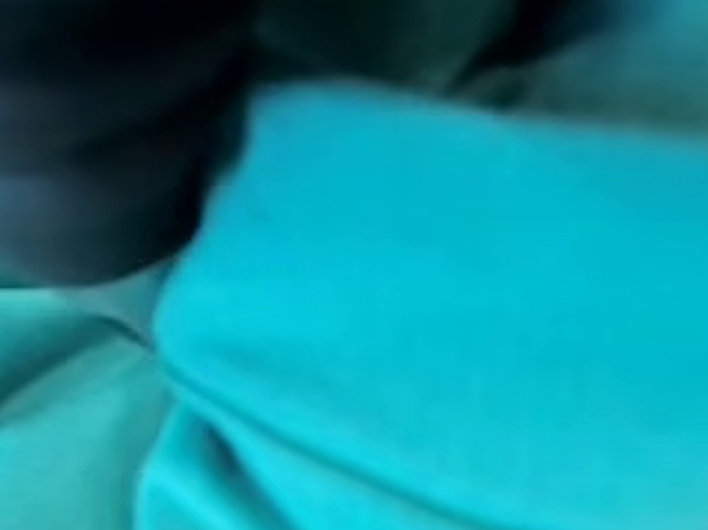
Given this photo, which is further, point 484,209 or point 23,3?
point 484,209

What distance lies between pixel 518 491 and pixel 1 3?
84mm

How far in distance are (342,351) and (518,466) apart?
3.0 centimetres

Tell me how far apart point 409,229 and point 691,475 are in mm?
54

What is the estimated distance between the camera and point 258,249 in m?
0.088

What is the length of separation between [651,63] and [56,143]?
2.86 inches

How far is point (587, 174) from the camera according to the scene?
77mm

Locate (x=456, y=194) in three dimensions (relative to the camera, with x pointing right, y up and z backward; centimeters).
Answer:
(1.2, 0.8, -8.0)

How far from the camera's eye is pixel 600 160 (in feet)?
0.250

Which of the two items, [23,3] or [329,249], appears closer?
[23,3]

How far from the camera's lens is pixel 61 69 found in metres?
0.064

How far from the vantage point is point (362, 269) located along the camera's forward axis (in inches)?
3.39

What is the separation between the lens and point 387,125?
0.255 feet

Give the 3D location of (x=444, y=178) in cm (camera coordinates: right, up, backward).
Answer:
(1.0, 1.0, -7.9)

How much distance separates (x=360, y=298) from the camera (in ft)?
0.288

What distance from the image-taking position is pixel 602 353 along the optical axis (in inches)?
3.43

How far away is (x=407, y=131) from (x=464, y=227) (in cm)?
1.3

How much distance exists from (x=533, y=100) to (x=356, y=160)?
27 mm

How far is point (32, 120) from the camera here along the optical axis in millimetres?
68

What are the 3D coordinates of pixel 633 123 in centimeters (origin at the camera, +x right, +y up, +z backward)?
(3.6, 1.9, -8.9)
